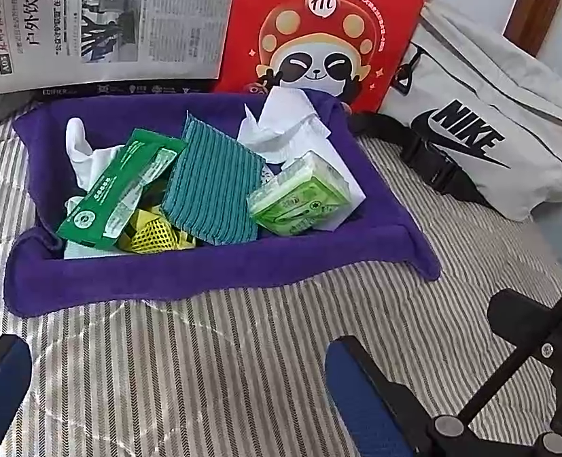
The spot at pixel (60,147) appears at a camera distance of 35.8 cm.
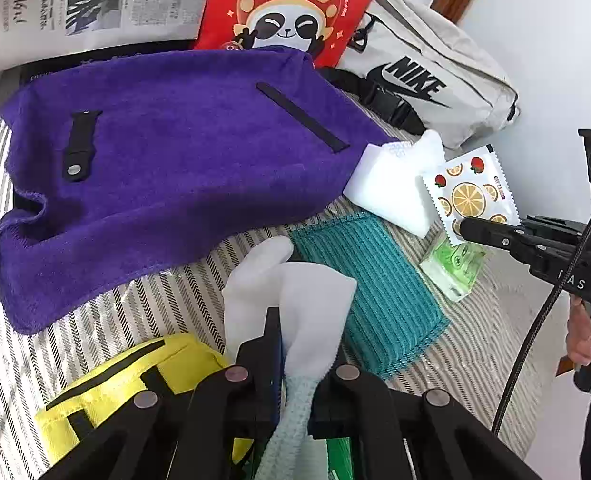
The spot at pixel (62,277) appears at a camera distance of 11.8 cm.
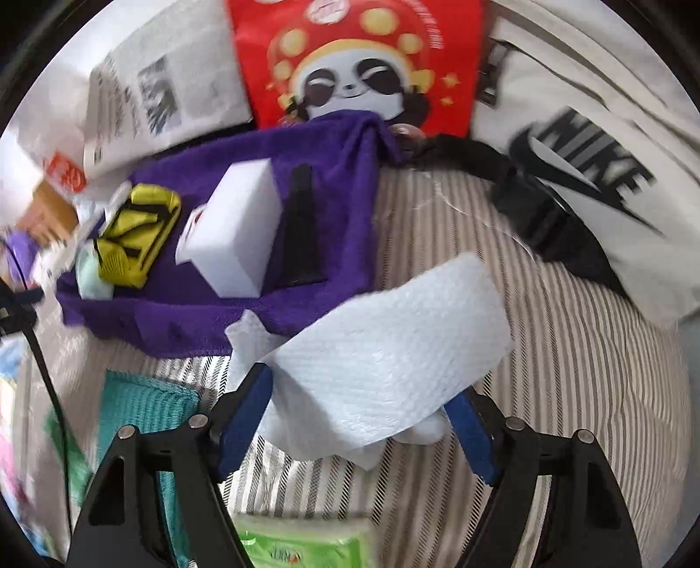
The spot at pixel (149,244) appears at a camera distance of 18.5 cm.
